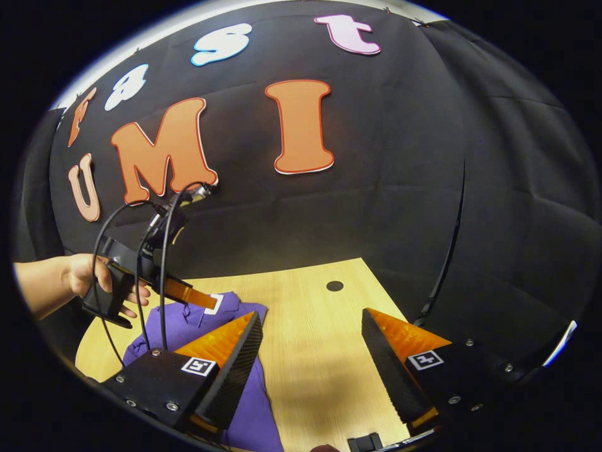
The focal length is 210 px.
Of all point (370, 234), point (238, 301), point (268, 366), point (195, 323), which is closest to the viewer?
point (268, 366)

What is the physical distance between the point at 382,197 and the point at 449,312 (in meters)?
0.732

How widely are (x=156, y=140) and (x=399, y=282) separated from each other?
1.029 metres

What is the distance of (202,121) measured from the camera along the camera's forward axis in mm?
408

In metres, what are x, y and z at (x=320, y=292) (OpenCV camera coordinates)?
(0.058, 0.229, 0.577)

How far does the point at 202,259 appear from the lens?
0.639 meters

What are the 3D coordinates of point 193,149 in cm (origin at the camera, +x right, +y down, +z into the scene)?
(-28.5, -23.1, 44.3)

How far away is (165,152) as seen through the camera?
0.427 metres

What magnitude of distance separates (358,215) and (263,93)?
492mm

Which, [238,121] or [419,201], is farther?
[419,201]

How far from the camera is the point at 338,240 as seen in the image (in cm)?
66.7

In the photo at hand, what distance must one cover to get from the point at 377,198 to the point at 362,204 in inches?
2.12

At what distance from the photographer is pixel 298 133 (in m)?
0.467

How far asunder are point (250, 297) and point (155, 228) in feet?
1.366

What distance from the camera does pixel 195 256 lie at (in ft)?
2.064

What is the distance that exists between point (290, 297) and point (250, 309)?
0.411ft

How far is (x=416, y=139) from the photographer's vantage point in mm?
494

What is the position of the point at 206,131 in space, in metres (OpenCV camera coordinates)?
(-0.243, -0.278, 0.424)

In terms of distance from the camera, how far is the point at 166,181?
0.472 metres

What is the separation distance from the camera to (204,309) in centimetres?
50.6

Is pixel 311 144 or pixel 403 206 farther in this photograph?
pixel 403 206

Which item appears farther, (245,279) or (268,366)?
(245,279)

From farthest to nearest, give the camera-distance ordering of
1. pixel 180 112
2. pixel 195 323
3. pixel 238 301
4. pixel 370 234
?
pixel 370 234 → pixel 238 301 → pixel 195 323 → pixel 180 112
